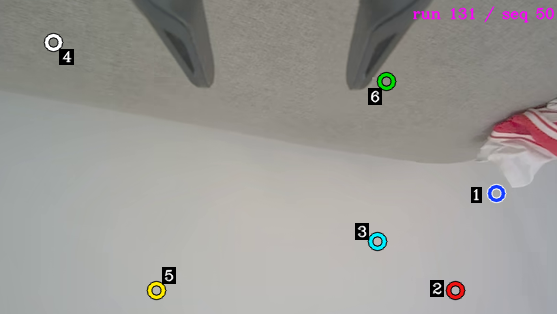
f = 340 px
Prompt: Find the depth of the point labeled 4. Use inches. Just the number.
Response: 11.1

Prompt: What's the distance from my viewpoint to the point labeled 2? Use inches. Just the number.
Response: 27.1

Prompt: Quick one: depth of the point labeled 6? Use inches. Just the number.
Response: 13.9

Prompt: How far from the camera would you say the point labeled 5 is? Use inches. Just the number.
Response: 18.9

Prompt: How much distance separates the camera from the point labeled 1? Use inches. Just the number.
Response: 34.6

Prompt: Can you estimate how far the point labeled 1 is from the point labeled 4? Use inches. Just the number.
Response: 39.0

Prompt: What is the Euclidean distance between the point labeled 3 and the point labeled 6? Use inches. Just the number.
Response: 15.7

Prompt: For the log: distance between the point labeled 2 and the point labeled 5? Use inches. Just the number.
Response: 22.6

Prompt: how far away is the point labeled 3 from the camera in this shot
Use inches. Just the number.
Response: 26.0

